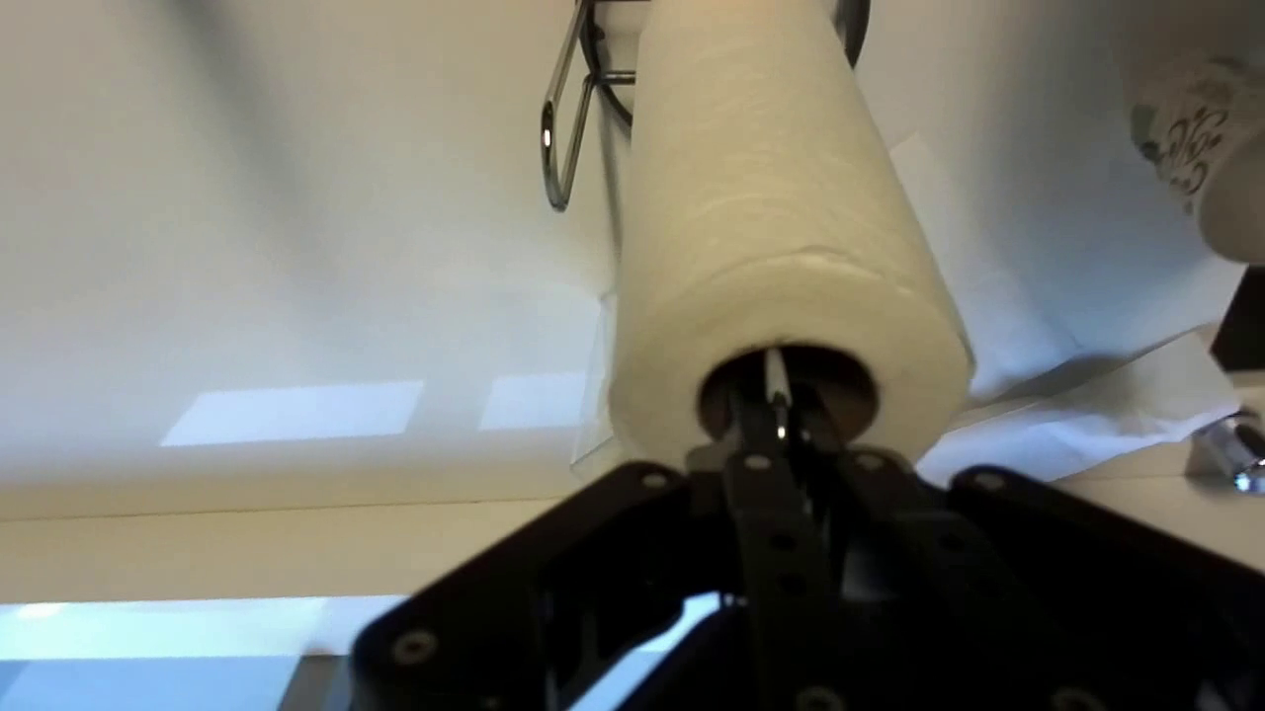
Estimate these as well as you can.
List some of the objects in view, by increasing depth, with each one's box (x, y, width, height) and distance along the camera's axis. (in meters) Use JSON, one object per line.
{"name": "white paper towel roll", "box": [610, 0, 361, 466], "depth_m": 0.156}
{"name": "white patterned paper cup", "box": [1131, 53, 134, 210], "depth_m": 0.375}
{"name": "white paper sheet", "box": [918, 334, 321, 151], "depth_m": 0.549}

